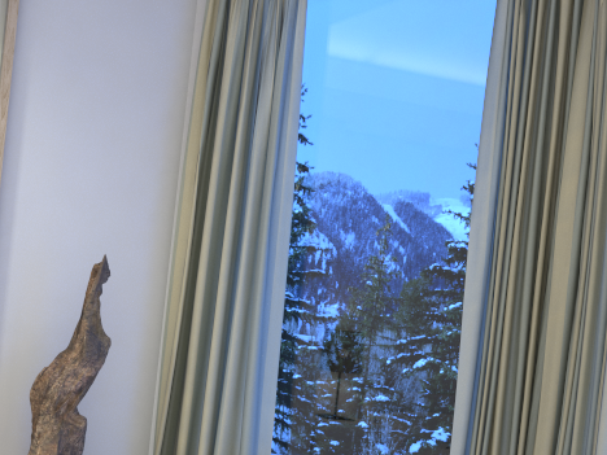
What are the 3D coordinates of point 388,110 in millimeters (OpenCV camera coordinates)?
(253, -351, 3591)

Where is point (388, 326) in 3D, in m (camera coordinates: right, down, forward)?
(0.26, 0.30, 3.52)

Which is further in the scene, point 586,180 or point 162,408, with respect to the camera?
point 162,408

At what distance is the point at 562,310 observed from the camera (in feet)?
10.4

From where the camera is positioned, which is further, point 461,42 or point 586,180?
point 461,42

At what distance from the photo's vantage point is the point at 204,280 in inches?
140

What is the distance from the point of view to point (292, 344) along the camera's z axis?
11.9ft

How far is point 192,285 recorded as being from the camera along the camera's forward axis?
3.65 meters

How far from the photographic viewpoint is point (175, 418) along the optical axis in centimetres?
362

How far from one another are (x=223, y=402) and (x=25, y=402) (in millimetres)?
622

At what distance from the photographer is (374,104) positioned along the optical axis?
11.8 feet

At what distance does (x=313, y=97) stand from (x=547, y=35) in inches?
29.0

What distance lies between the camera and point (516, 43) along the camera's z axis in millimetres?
3366

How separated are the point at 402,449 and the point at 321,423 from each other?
0.27 meters

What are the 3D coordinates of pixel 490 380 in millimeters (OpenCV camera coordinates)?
(524, 433, 3294)

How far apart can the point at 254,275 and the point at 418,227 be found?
0.51m

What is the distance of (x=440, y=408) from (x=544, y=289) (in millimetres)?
466

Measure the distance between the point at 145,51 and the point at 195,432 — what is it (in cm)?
122

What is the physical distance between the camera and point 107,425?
142 inches

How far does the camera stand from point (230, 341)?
3505 mm

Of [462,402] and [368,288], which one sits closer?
[462,402]
